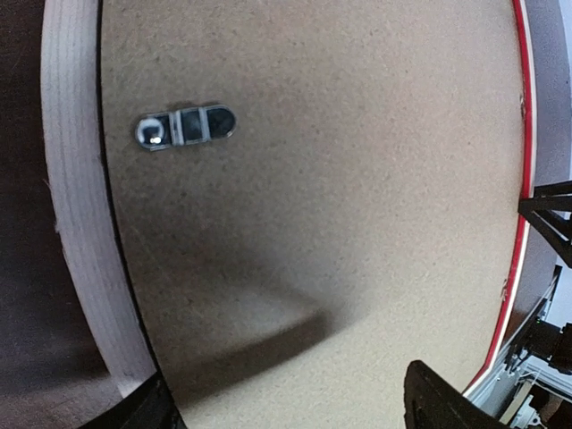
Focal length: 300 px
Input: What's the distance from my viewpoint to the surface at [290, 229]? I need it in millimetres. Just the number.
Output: 92
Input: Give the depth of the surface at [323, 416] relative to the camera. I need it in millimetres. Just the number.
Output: 125
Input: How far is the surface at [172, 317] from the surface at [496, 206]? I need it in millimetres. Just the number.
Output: 217
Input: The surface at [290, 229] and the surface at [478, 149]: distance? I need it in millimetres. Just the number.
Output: 135
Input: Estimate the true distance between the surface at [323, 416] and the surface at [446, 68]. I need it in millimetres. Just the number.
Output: 180
